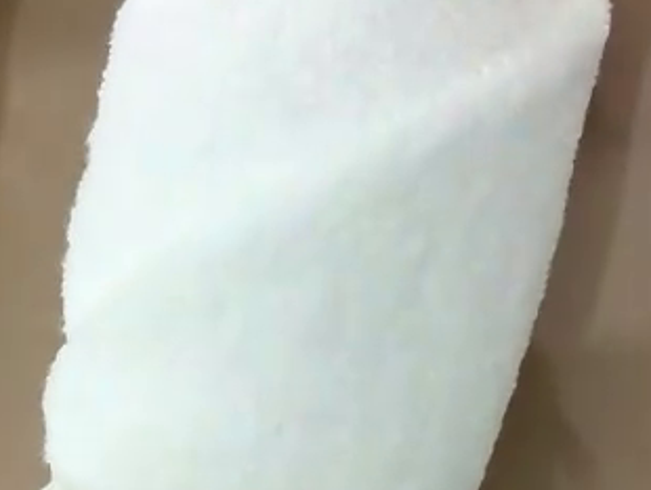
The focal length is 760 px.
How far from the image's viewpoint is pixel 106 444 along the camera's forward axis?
112 mm

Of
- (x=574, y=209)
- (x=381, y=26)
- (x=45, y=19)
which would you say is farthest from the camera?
(x=45, y=19)

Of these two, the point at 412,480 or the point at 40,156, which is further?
the point at 40,156

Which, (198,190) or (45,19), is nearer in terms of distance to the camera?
(198,190)

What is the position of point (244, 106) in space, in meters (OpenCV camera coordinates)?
(-0.011, -0.019, 0.101)

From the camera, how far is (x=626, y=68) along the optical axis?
150 millimetres

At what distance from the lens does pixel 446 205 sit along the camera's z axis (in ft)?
0.34

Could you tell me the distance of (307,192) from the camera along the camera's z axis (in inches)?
3.92

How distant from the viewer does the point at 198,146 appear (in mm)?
103

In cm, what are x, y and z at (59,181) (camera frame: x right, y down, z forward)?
(-7.7, -2.0, 21.3)

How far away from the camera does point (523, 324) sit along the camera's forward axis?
0.405ft

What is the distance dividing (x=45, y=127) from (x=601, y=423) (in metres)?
0.17

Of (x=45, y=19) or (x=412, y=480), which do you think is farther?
(x=45, y=19)

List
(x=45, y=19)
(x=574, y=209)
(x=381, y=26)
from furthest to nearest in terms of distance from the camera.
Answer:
1. (x=45, y=19)
2. (x=574, y=209)
3. (x=381, y=26)

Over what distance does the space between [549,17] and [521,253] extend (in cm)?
3.6

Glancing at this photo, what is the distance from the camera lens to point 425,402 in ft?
0.37

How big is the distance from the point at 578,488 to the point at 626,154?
7.4 centimetres

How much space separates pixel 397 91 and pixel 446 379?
43 mm

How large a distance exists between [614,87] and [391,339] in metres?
0.08

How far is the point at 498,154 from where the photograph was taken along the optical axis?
0.10 metres

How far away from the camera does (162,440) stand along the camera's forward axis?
109 mm

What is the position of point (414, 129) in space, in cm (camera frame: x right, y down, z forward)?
(1.2, -1.5, 10.0)

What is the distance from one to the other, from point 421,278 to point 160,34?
50 mm
